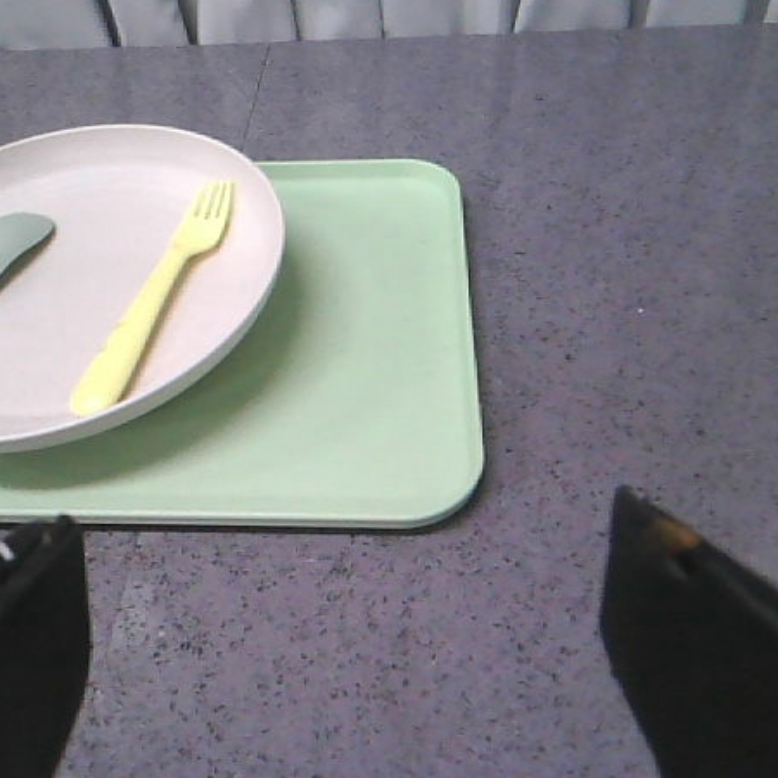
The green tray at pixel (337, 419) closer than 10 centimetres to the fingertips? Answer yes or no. no
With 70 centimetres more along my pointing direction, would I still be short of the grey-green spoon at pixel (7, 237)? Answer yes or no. no
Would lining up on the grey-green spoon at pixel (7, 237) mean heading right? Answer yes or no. no
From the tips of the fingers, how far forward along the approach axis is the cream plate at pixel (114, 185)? 40.3 centimetres
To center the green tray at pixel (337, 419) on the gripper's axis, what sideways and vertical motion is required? right by 0.2 centimetres, then down by 9.7 centimetres
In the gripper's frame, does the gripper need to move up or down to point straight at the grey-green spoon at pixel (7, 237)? down
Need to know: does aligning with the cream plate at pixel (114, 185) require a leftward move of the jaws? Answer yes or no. yes
